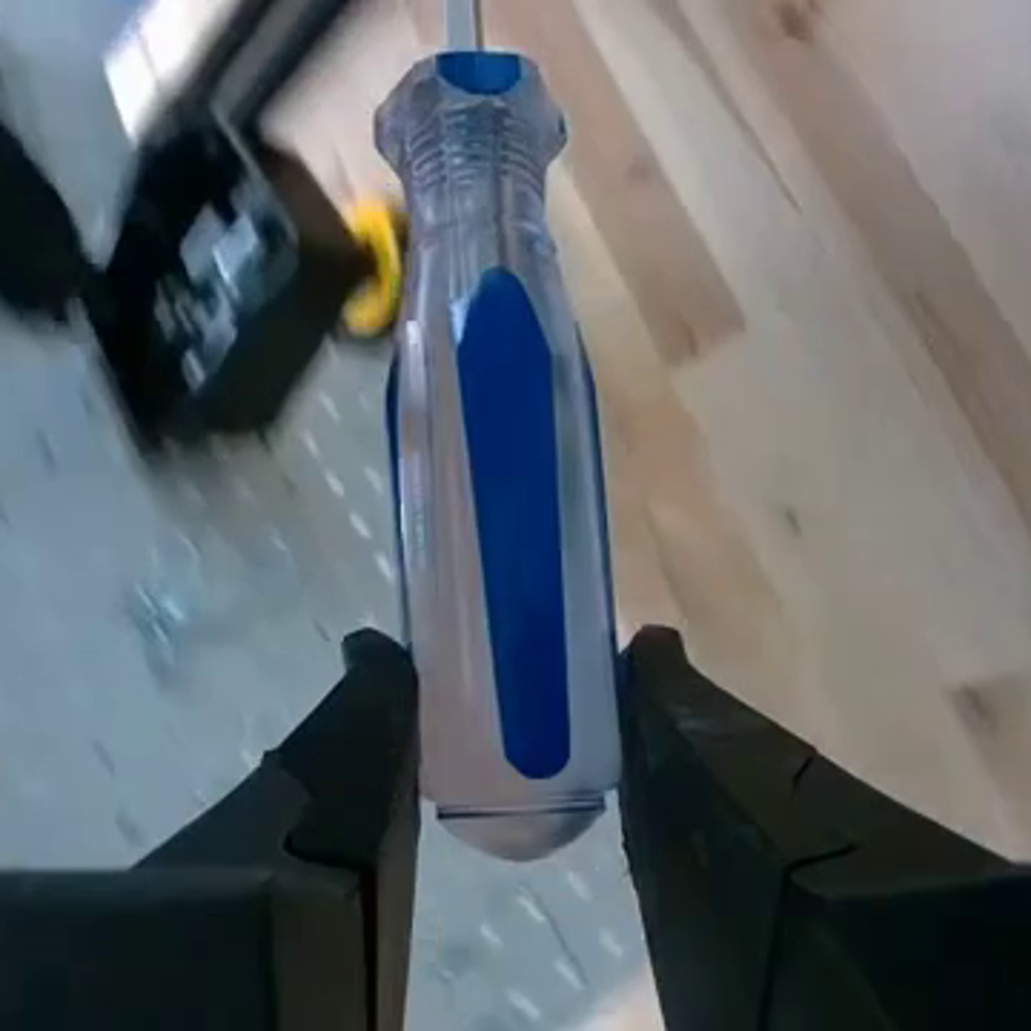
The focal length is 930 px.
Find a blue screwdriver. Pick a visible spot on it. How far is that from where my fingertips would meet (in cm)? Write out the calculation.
Where the fingertips would meet: pixel (527, 686), depth ≈ 11.0 cm
Blue screwdriver: pixel (496, 428), depth ≈ 9.5 cm
Ahead = object depth - fingertip depth = 9.5 - 11.0 = -1.5 cm
Right of the fingertips ≈ -0.4 cm
Down from the fingertips ≈ -2.9 cm
Total distance = √(ahead² + right² + down²) = √((-1.5)² + (-0.4)² + (-2.9)²) = 3.3 cm
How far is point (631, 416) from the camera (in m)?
0.47
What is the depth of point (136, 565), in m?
0.34
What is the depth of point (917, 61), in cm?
37.5
